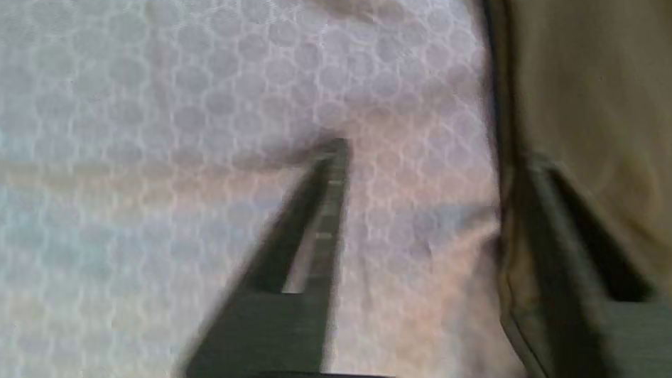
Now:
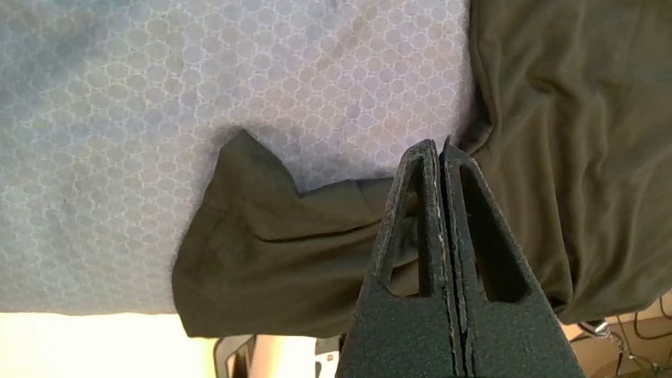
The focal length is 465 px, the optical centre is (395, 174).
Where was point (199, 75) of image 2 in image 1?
out of view
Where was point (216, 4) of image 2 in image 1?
out of view
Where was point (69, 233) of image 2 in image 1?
out of view
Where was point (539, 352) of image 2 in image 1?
on the gripper
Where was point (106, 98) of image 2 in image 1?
out of view
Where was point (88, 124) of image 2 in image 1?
out of view
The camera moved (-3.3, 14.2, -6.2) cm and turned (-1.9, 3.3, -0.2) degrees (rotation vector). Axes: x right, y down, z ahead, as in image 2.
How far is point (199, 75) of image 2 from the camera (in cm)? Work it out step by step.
Match in image 1: out of view, so can't triangulate
Depth ≈ 18.4 cm
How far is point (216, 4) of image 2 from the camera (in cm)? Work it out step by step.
Match in image 1: out of view, so can't triangulate
Depth ≈ 17.6 cm
